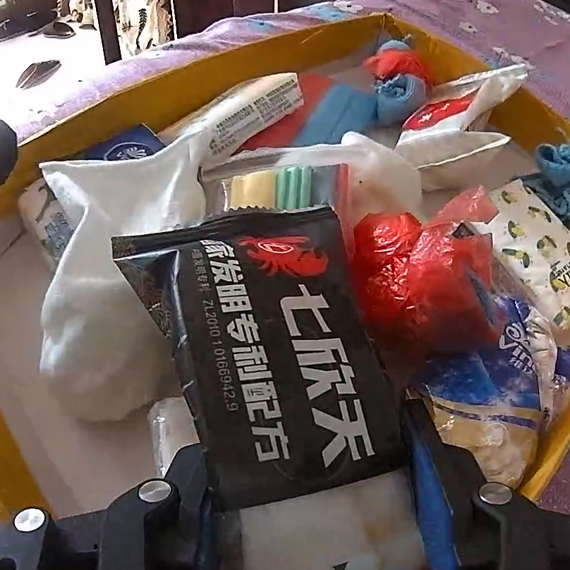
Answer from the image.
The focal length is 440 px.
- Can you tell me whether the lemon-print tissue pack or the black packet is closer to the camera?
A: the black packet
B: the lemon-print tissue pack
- A
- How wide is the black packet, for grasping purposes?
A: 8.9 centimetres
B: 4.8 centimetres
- B
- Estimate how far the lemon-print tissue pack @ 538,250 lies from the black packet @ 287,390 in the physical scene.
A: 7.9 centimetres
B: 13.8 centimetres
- B
